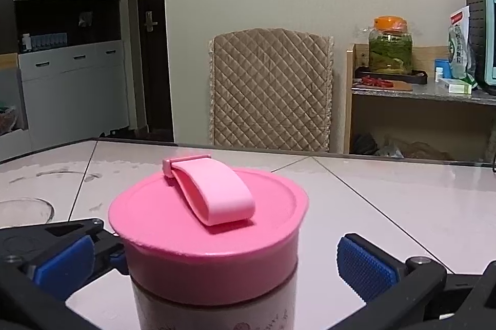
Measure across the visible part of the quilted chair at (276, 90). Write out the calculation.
Real size: about 40.8 cm
Edges: (210, 90), (332, 90)
Apparent size = 332 - 210 = 122 px
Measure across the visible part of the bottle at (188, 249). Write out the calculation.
Real size: about 7.0 cm
Edges: (124, 247), (296, 253)
Apparent size = sqrt((296 - 124)^2 + (253 - 247)^2) = 172 px
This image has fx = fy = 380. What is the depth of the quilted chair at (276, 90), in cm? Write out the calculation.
Distance from the camera = focal length * real size / apparent size = 380 * 40.8 / 122 = 127.1 cm
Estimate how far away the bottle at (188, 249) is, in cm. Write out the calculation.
Distance from the camera = focal length * real size / apparent size = 380 * 7.0 / 172 = 15.5 cm
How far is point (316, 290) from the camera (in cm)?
30.0
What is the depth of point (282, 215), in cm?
15.4
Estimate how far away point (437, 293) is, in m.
0.074
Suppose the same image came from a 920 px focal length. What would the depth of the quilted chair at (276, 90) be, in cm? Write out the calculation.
Distance from the camera = focal length * real size / apparent size = 920 * 40.8 / 122 = 307.7 cm
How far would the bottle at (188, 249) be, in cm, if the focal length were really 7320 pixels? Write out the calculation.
Distance from the camera = focal length * real size / apparent size = 7320 * 7.0 / 172 = 297.9 cm
